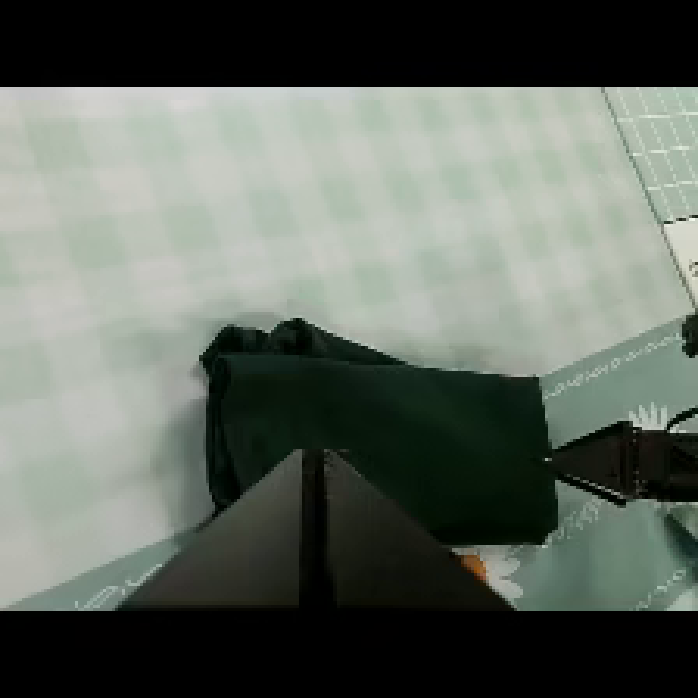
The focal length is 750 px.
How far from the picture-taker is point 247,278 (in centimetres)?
59.5

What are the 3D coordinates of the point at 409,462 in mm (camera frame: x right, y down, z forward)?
(68, 81, 600)

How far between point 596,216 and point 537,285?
0.513ft

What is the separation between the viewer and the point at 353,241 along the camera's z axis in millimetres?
664

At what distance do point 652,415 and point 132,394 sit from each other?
1.916ft

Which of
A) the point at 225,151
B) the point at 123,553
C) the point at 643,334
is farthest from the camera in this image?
the point at 643,334

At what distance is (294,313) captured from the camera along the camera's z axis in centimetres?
61.0

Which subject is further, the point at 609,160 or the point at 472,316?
the point at 609,160

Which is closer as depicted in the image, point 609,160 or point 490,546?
point 490,546

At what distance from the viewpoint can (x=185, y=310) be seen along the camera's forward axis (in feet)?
1.833

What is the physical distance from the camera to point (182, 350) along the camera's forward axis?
0.549 metres

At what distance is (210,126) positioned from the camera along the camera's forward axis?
24.27 inches

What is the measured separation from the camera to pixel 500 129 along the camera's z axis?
0.819 meters

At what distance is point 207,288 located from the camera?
57.4 centimetres

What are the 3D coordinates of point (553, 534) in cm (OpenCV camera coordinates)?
(21.2, 16.2, 69.8)

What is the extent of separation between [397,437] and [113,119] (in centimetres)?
33.0

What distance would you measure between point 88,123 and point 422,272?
316 mm

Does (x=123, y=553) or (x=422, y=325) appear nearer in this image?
(x=123, y=553)

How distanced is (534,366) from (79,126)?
470 millimetres

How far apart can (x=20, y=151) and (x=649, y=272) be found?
70.9 cm

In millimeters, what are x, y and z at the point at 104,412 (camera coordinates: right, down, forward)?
(-149, 35, 506)

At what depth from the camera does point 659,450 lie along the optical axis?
0.540m

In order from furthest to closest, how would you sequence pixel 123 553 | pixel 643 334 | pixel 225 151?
pixel 643 334
pixel 225 151
pixel 123 553
